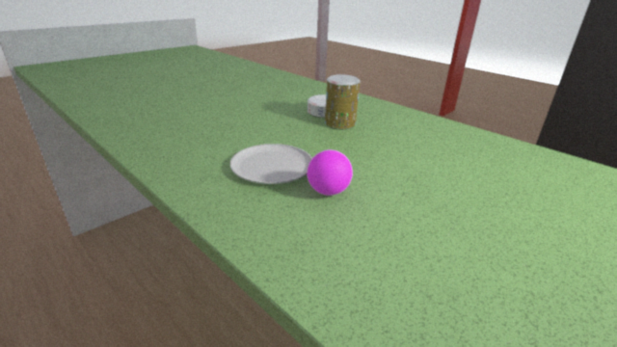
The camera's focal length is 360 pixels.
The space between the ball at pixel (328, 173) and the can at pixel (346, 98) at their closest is 23 cm.
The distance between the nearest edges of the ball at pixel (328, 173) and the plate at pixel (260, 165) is 2 cm.
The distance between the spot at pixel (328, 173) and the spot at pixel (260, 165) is 17 cm.
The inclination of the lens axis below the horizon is 30 degrees.
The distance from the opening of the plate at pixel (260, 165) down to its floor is 1 cm.
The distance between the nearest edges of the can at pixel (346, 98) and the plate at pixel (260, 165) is 15 cm.
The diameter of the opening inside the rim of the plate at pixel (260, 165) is 15 cm.
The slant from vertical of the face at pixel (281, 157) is 90 degrees.
